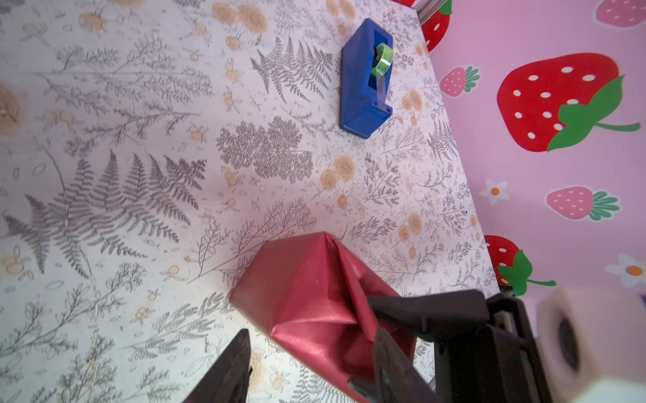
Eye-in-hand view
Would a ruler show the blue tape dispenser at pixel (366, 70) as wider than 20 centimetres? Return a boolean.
false
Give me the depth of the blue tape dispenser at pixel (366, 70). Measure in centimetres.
~34.3 centimetres
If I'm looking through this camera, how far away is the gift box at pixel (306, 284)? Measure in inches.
~6.0 inches
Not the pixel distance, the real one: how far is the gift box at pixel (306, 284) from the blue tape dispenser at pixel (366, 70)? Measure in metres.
~0.323 metres
